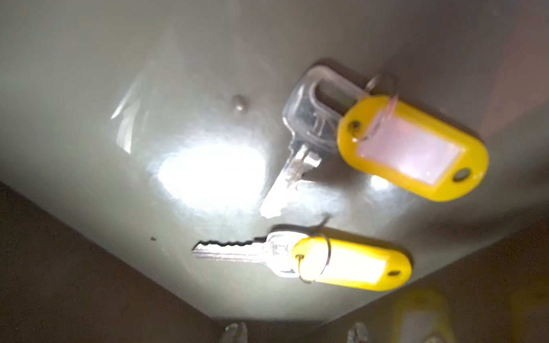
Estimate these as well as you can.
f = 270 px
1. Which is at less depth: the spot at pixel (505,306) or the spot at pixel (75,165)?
The spot at pixel (505,306).
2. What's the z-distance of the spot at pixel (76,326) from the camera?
10.3 centimetres.
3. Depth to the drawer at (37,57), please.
8.8 centimetres.
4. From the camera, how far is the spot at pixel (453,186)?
8.3 centimetres.
